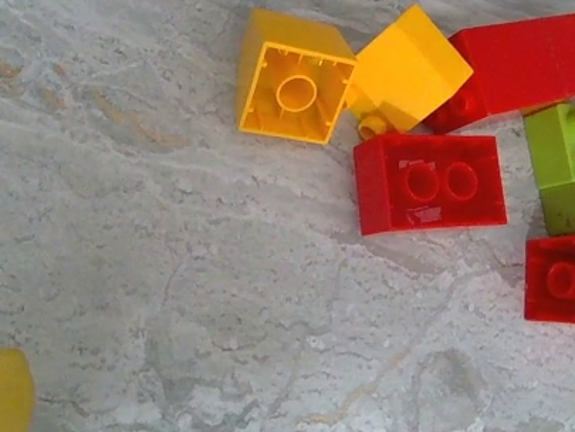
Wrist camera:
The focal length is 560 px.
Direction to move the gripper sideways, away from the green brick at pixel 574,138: left.
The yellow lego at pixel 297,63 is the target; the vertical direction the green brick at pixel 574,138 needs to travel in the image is up.
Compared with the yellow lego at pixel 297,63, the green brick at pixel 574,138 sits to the right in the photo.
